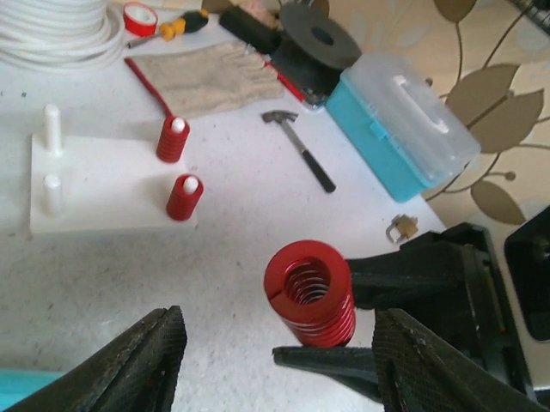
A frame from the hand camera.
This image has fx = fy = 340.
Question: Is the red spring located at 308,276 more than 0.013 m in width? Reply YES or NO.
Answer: YES

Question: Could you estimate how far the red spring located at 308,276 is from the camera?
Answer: 0.133 m

